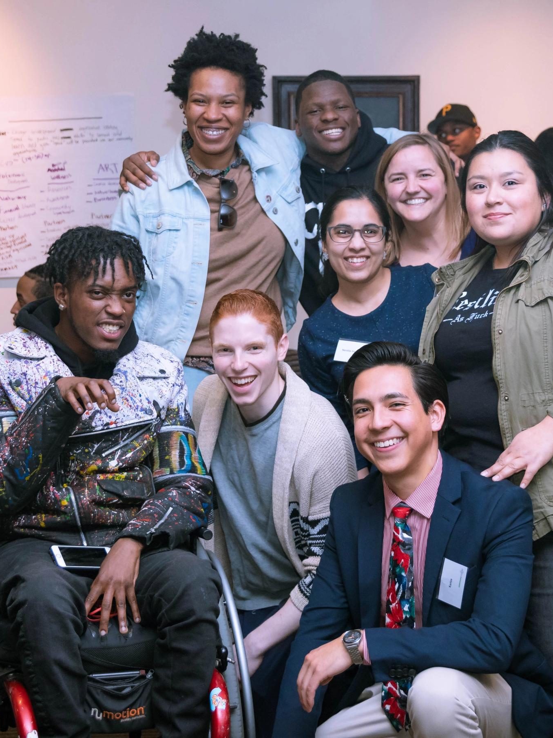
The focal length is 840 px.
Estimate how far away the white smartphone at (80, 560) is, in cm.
182.9
